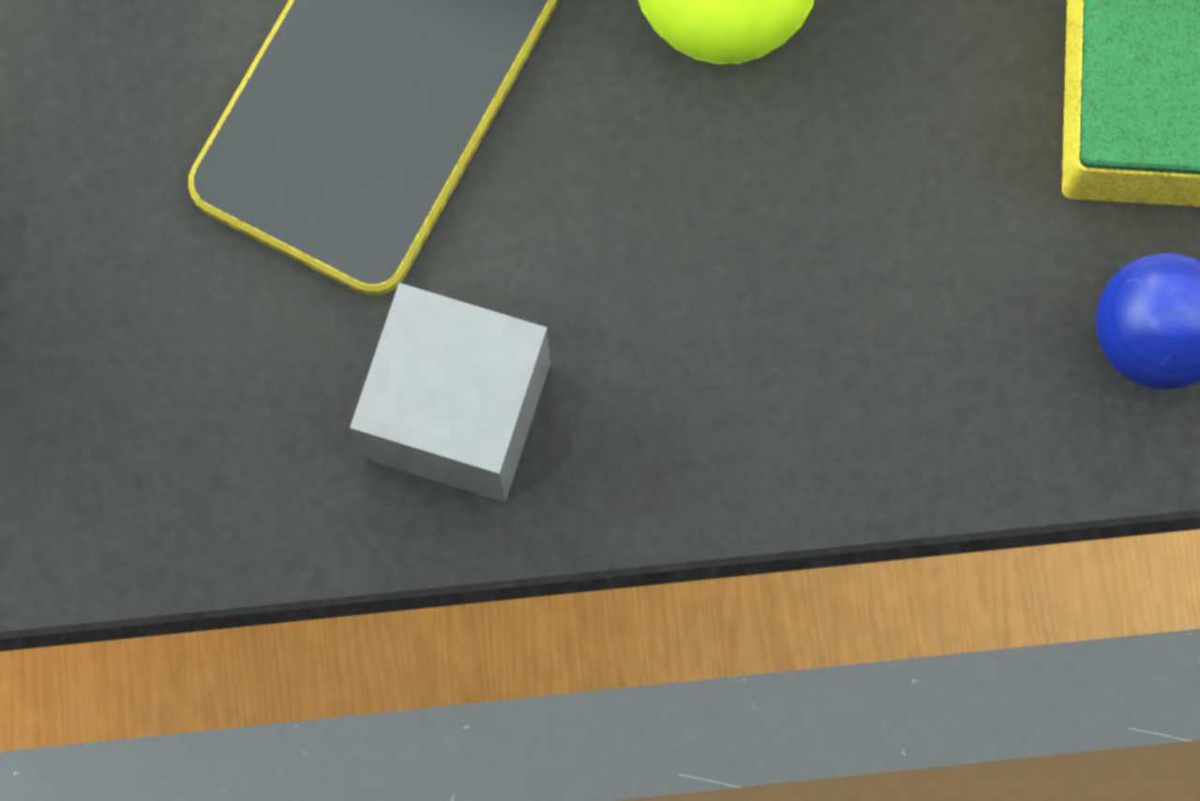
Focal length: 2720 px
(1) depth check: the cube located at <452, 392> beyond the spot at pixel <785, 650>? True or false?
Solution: False
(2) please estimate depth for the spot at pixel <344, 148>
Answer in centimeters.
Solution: 88.2 centimeters
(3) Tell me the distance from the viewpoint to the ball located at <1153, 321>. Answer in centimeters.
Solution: 83.5 centimeters
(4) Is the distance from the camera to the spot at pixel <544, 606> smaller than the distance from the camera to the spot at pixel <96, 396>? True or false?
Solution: False
